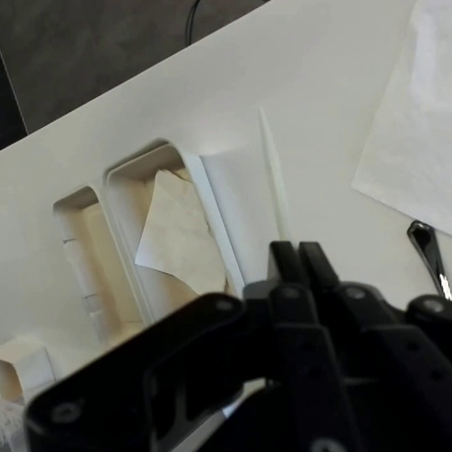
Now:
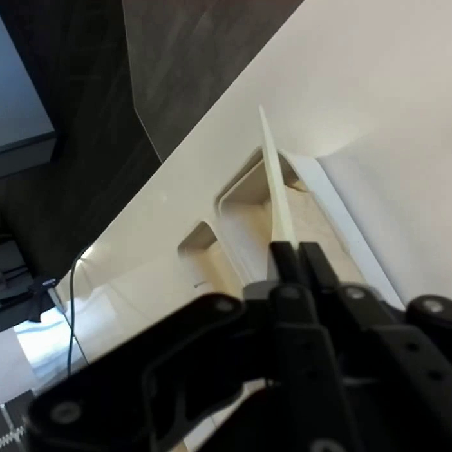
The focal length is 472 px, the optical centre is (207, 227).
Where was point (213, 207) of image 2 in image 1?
[102, 176]
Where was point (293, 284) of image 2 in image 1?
on the gripper
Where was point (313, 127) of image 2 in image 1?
[202, 130]
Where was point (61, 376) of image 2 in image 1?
out of view
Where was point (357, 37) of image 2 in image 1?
[250, 75]
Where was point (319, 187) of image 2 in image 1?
[199, 180]
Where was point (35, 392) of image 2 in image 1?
out of view
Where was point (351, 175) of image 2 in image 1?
[224, 175]
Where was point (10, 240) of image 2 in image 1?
out of view
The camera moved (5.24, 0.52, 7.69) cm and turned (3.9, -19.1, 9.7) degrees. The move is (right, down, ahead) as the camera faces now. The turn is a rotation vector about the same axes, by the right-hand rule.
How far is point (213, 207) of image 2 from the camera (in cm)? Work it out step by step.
Match in image 1: (102, 176)
Lens distortion: small
With the camera's turn undone = (102, 176) rotated by (-3.9, 19.1, -9.7) degrees = (256, 214)
Disparity in x = 256 − 213 = 43 px
Pixels from centre = 256 − 207 = 49 px
Depth = (focal length × move right − pixels from centre × move ahead) / disparity = (472 × 5.24 − 49 × 7.69) / 43 = (2473.28 − 376.81) / 43 = 2096.47 / 43 = 48.8 cm
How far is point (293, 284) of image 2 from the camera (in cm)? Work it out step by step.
Match in image 1: it moves with the camera, so can't triangulate
Estimated depth ≈ 13.3 cm
